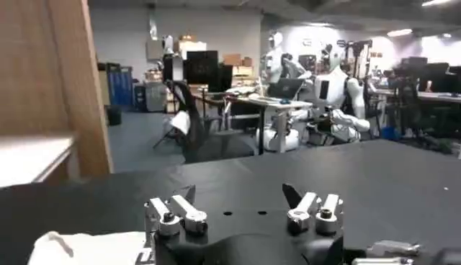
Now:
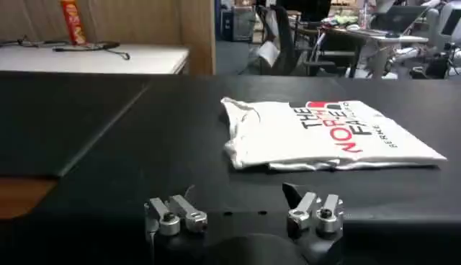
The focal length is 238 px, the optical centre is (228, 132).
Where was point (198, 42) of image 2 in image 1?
[87, 125]
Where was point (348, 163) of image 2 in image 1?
out of view
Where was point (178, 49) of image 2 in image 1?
[60, 137]
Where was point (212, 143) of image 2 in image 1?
out of view
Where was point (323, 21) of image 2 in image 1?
[227, 91]
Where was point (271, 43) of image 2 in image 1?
[184, 113]
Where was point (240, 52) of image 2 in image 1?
[154, 123]
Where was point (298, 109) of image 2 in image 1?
hidden
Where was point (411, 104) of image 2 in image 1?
[317, 182]
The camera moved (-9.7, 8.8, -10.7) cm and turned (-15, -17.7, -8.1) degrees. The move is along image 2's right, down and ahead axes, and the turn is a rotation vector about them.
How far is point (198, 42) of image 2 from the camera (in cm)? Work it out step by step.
In image 1: (87, 125)
Lens distortion: small
Corrected for the turn = (87, 125) rotated by (15, 17.7, 8.1) degrees = (175, 51)
Parallax in x = 175 - 198 = -23 px
Pixels from centre = 175 - 228 = -53 px
Depth = (focal length · move right - pixels from centre · move ahead) / parallax = (238 · (-9.7) - (-53) · (-10.7)) / (-23) = (-2308.6 - 567.1) / (-23) = -2875.7 / (-23) = 125.0 cm
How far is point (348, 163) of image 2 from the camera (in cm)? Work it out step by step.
In image 1: out of view, so can't triangulate
Depth by eye ≈ 35.0 cm
